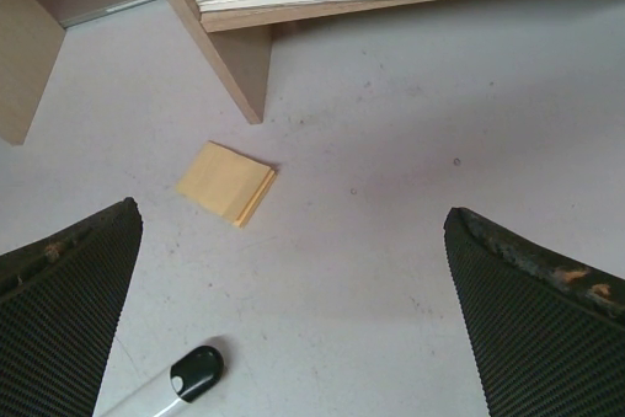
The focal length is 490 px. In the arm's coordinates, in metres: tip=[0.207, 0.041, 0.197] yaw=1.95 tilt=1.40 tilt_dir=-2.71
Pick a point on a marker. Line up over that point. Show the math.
Marker: pixel (186, 379)
Where the gripper would land: (376, 330)
Error right in the picture ≈ -0.120 m
Error up in the picture ≈ -0.029 m
Picture right, in the arm's axes = (cos(yaw), sin(yaw)) = (cos(1.95), sin(1.95)) = (-0.370, 0.929)
Picture up, in the arm's axes = (-sin(yaw), cos(yaw)) = (-0.929, -0.370)
Move = error right · picture right + error up · picture up = -0.120 · (-0.370, 0.929) + (-0.029) · (-0.929, -0.370) = (0.071, -0.101) m
Goal = tip + move = (0.207, 0.041) + (0.071, -0.101) = (0.278, -0.060) m
Length of the move = √(0.071² + (-0.101)²) = 0.123 m
Already lined up (within 0.02 m)? 0.123 ≥ 0.02, so no
